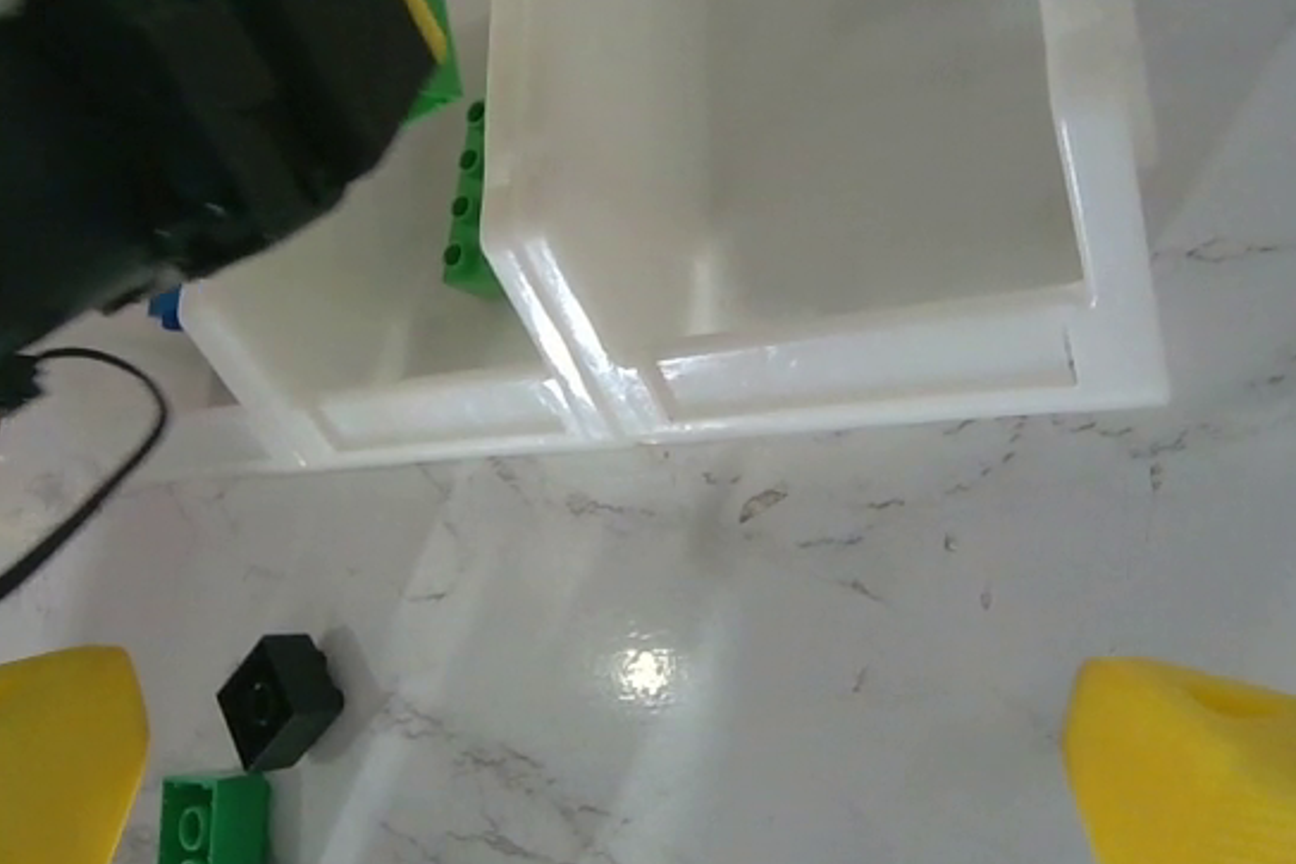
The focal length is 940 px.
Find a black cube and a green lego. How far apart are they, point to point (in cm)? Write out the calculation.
Black cube: at (278, 700), depth ≈ 30.3 cm
Green lego: at (213, 822), depth ≈ 30.6 cm
Offset in the image plane ≈ 4.7 cm
Depth offset = 30.6 - 30.3 = 0.3 cm
Distance = sqrt(offset in the image plane^2 + depth offset^2) = sqrt(4.7^2 + 0.3^2) = 4.7 cm
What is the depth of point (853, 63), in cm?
25.9
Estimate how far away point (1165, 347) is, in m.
0.202
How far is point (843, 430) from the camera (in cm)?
23.9
